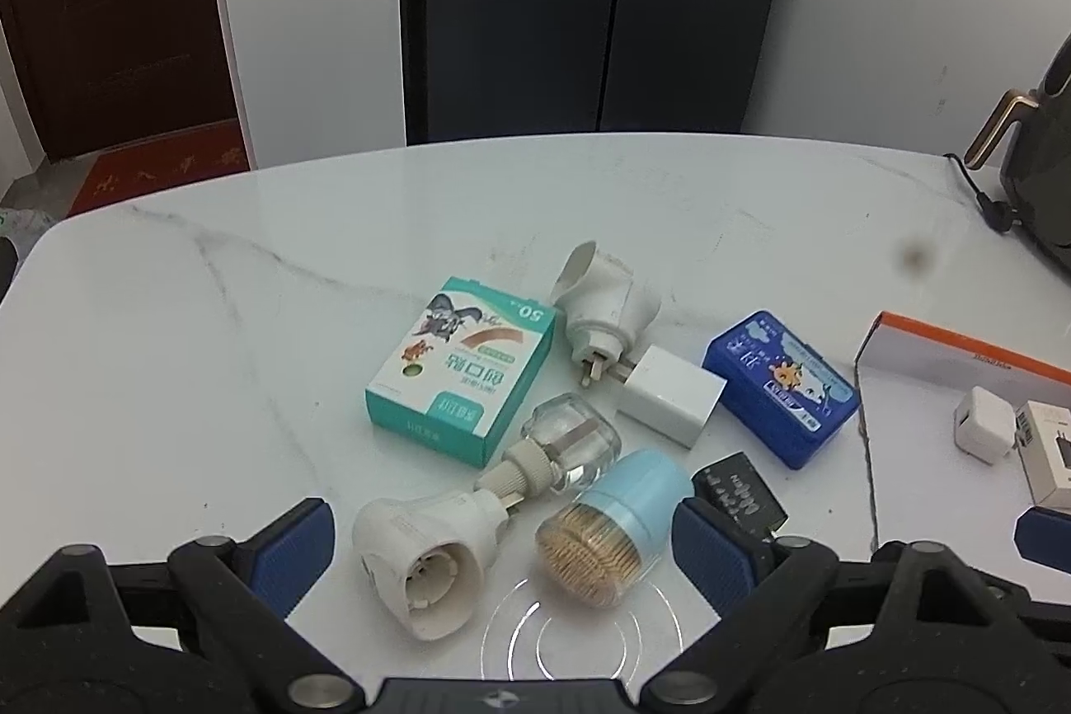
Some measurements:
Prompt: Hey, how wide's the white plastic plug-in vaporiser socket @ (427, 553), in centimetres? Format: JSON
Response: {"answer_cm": 5.3}

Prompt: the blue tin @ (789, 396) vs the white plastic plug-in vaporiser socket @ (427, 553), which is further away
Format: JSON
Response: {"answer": "blue tin"}

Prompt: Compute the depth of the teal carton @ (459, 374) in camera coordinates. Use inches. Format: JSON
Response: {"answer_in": 12.6}

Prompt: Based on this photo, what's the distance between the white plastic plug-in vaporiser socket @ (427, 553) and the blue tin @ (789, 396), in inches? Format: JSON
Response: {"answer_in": 8.5}

